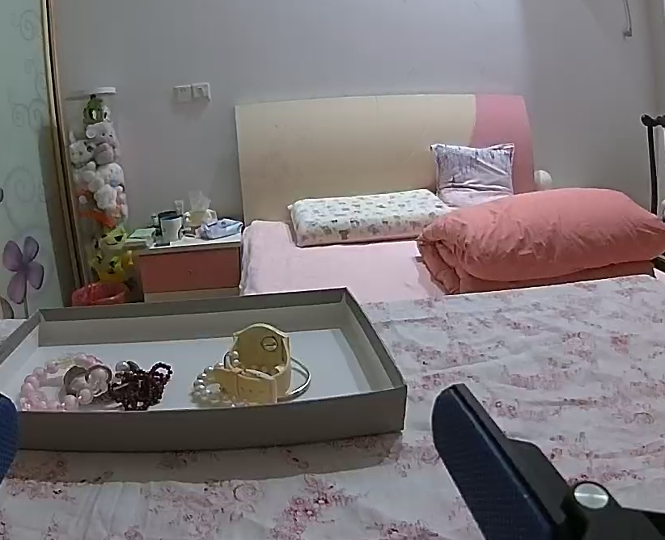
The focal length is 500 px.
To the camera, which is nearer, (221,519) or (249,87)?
(221,519)

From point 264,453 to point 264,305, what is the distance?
0.21 m

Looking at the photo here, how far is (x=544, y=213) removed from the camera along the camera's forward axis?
4.290ft

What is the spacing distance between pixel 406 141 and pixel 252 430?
2161 mm

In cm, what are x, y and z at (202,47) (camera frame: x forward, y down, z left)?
(213.5, -105.5, 57.9)

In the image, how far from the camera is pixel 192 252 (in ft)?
6.65

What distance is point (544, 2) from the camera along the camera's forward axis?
7.515 ft

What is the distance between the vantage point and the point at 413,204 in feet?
6.90

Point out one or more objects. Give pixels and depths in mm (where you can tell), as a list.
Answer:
- cream watch (255,366)
- pearl bracelet (211,388)
- thin silver bangle (306,382)
- dark red bead bracelet (143,383)
- shallow grey tray (194,427): 294 mm
- pink bead bracelet (48,390)

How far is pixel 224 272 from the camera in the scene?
2060mm

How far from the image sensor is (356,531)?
0.781 feet

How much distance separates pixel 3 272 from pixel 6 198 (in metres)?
0.30

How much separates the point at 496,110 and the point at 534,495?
2.53 meters

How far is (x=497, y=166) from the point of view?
228.7 cm

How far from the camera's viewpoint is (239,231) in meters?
2.14

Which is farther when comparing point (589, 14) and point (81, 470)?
point (589, 14)

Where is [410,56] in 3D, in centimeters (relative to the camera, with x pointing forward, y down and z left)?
(227.8, -102.9, -41.8)

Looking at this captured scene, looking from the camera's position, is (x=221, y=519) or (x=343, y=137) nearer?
(x=221, y=519)
